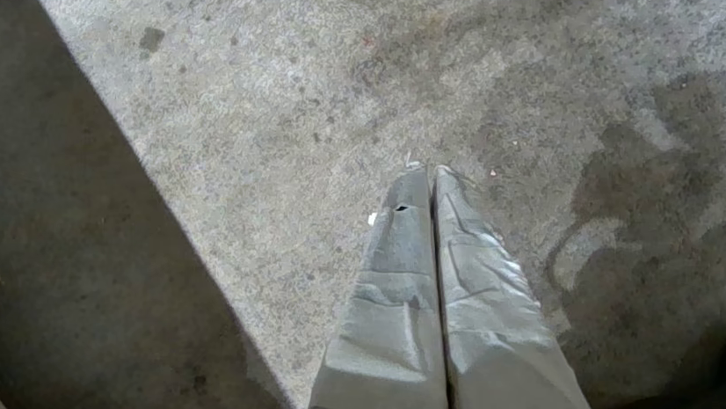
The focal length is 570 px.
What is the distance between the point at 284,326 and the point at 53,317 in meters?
0.230

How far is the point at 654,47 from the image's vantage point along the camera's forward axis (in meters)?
0.483

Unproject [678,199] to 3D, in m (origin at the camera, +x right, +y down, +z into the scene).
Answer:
(0.283, -0.005, 0.501)

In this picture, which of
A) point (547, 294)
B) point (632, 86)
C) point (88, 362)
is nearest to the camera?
point (632, 86)

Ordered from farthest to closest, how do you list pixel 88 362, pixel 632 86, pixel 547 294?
pixel 88 362 > pixel 547 294 > pixel 632 86

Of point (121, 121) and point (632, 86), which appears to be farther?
point (121, 121)

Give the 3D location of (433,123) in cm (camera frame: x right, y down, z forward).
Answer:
(6.3, -7.2, 50.6)

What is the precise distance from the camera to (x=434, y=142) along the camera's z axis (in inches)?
20.03

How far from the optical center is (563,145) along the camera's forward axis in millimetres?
501

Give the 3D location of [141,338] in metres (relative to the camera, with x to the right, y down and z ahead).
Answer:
(-0.215, 0.130, 0.558)

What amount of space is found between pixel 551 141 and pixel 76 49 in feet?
1.424

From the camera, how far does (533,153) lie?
1.653 ft

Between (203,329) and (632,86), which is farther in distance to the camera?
(203,329)

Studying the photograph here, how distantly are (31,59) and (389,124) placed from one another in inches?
13.09

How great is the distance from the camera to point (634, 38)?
1.584ft

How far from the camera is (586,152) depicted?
1.642 feet

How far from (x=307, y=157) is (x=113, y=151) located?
18.1cm

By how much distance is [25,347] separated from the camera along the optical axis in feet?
1.866

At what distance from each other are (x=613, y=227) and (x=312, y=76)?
0.303 m

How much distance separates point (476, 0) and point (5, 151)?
45.4 cm

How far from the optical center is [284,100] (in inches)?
20.18

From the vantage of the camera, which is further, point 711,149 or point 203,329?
point 203,329

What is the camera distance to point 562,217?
511 millimetres
